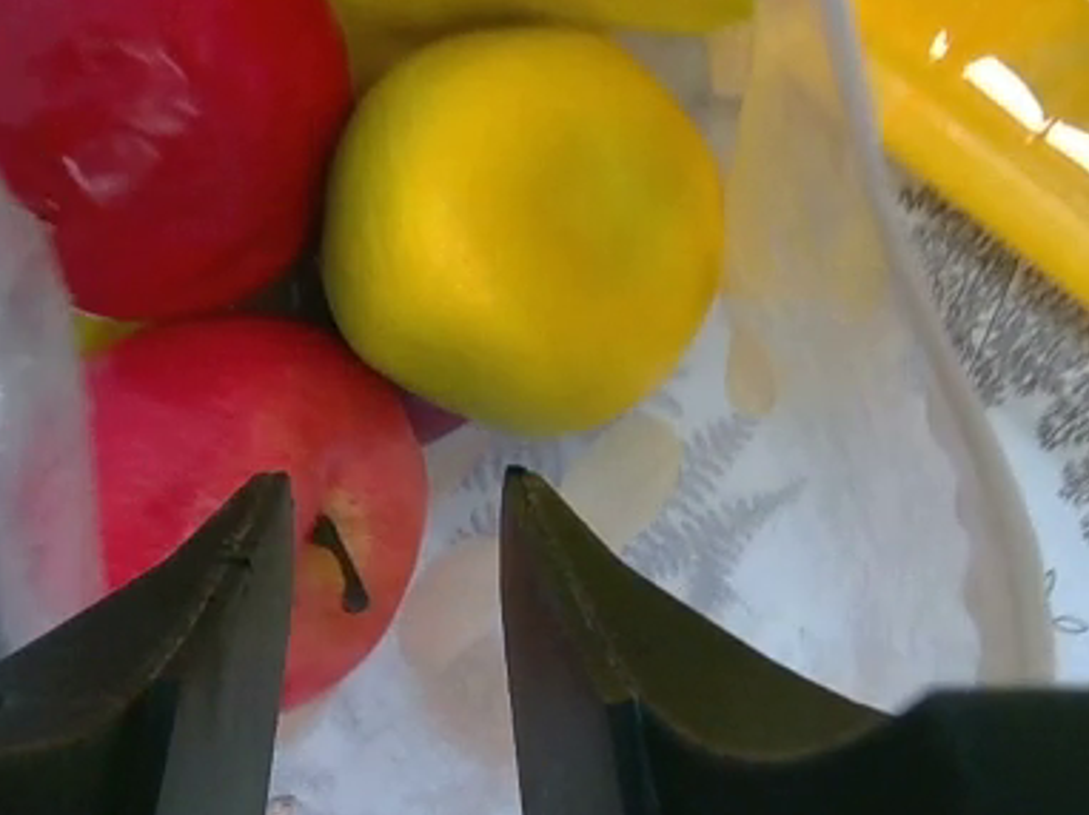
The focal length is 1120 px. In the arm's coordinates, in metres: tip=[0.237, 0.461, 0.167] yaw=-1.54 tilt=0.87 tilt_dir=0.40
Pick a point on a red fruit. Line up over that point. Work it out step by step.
Red fruit: at (149, 61)
Going straight down, the gripper lands at: (515, 441)
Error right in the picture ~ -0.051 m
Error up in the picture ~ 0.063 m
Picture right, in the arm's axes = (cos(yaw), sin(yaw)) = (cos(-1.54), sin(-1.54)) = (0.031, -1.000)
Picture up, in the arm's axes = (-sin(yaw), cos(yaw)) = (1.000, 0.031)
Move = error right * picture right + error up * picture up = -0.051 * (0.031, -1.000) + 0.063 * (1.000, 0.031) = (0.061, 0.053) m
Target = tip + move = (0.237, 0.461) + (0.061, 0.053) = (0.298, 0.514) m
Distance to move = sqrt(0.061**2 + 0.053**2) = 0.081 m
Already lined up (within 0.02 m)? 0.081 >= 0.02, so no
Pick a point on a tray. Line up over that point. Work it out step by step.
Tray: at (1084, 75)
Going straight down, the gripper lands at: (515, 441)
Error right in the picture ~ 0.095 m
Error up in the picture ~ 0.070 m
Picture right, in the arm's axes = (cos(yaw), sin(yaw)) = (cos(-1.54), sin(-1.54)) = (0.031, -1.000)
Picture up, in the arm's axes = (-sin(yaw), cos(yaw)) = (1.000, 0.031)
Move = error right * picture right + error up * picture up = 0.095 * (0.031, -1.000) + 0.070 * (1.000, 0.031) = (0.073, -0.093) m
Target = tip + move = (0.237, 0.461) + (0.073, -0.093) = (0.310, 0.368) m
Distance to move = sqrt(0.073**2 + (-0.093)**2) = 0.118 m
Already lined up (within 0.02 m)? 0.118 >= 0.02, so no
